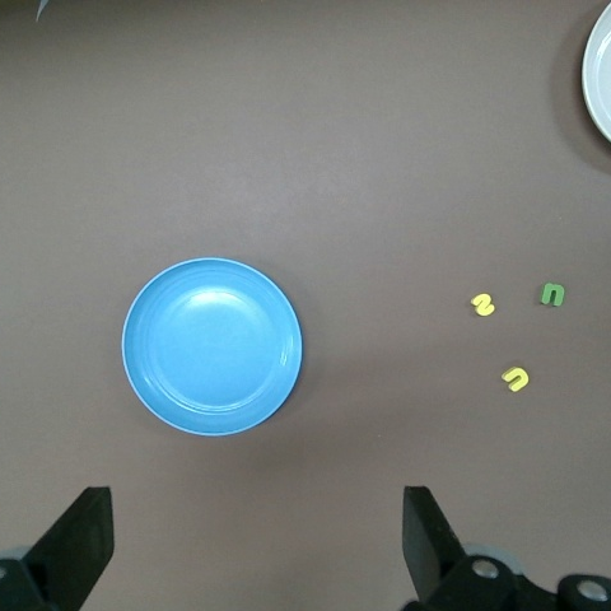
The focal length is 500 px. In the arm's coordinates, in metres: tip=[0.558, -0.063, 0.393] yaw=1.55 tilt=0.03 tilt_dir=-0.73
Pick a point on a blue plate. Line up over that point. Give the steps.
Blue plate: at (211, 346)
Where the gripper would land: (288, 328)
Error right in the image ≈ -0.087 m
Error up in the image ≈ -0.021 m
Image right, in the arm's axes = (cos(yaw), sin(yaw)) = (cos(1.55), sin(1.55)) = (0.021, 1.000)
Image up, in the arm's axes = (-sin(yaw), cos(yaw)) = (-1.000, 0.021)
Move = error right × image right + error up × image up = -0.087 × (0.021, 1.000) + (-0.021) × (-1.000, 0.021) = (0.019, -0.087) m
Goal = tip + move = (0.558, -0.063) + (0.019, -0.087) = (0.577, -0.150) m
Length of the move = √(0.019² + (-0.087)²) = 0.089 m
Lined up before the move (within 0.02 m)? 0.089 ≥ 0.02, so no
